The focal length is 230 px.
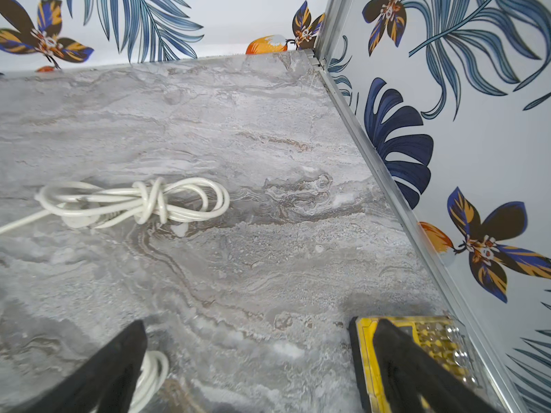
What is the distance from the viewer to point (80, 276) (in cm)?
24.6

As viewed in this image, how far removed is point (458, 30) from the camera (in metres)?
0.287

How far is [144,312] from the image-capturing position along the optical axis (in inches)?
9.50

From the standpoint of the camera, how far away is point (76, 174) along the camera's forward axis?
29.7 cm

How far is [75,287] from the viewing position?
0.790 ft

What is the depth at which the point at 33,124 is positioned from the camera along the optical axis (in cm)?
31.9

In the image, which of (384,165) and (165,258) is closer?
(165,258)

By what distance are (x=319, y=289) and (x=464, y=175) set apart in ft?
0.773

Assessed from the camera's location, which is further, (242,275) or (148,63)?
(148,63)

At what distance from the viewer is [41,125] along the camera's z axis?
321 millimetres

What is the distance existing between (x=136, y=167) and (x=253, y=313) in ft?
0.790

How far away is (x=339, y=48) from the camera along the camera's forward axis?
0.476m

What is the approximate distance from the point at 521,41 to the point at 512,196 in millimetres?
148

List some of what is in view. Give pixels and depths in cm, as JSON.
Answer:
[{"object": "yellow bit case", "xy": [435, 343], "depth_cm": 24.2}]

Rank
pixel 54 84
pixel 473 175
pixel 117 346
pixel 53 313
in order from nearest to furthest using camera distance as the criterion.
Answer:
pixel 117 346, pixel 53 313, pixel 473 175, pixel 54 84

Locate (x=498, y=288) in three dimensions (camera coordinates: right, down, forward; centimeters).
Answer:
(27.7, 9.5, 30.5)

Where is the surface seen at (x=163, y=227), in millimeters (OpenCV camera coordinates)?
(-142, 25, 284)

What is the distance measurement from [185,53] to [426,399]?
0.544 meters
